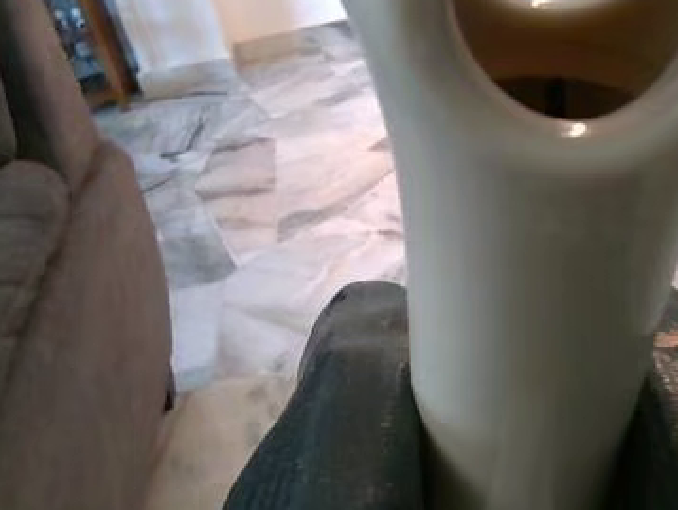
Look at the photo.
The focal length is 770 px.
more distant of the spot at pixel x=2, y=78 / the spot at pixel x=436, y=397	the spot at pixel x=2, y=78
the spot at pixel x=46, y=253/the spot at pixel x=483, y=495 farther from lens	the spot at pixel x=46, y=253
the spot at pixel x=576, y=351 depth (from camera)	5.8 cm
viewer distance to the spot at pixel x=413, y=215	6.1 cm
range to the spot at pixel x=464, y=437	6.6 cm
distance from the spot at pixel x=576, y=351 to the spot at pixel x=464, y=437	1.4 cm
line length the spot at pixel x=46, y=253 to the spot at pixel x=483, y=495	89.5 cm
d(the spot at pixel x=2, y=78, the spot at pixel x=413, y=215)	103.6 cm
